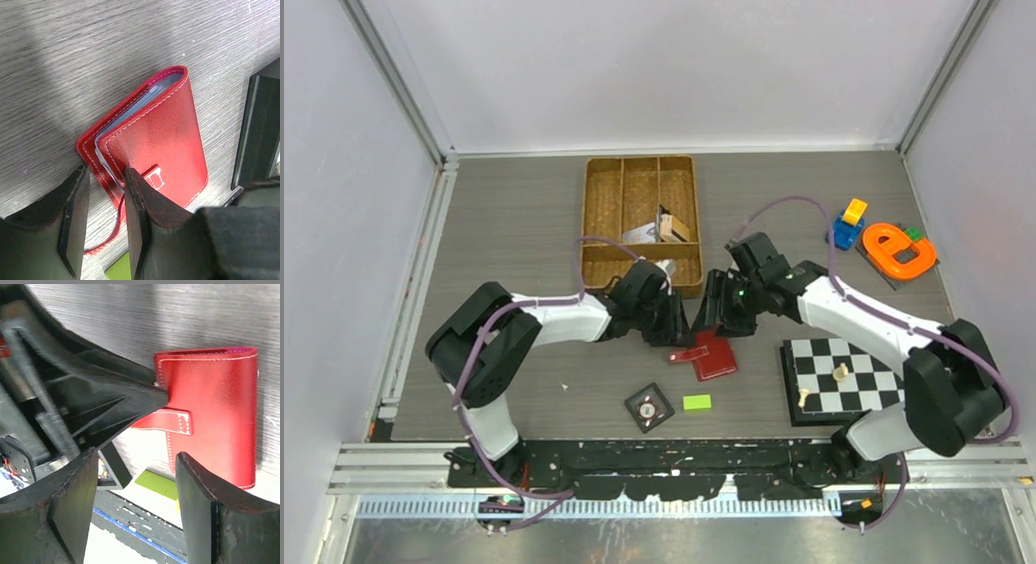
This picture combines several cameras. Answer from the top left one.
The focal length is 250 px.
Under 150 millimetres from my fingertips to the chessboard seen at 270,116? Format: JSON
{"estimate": false}
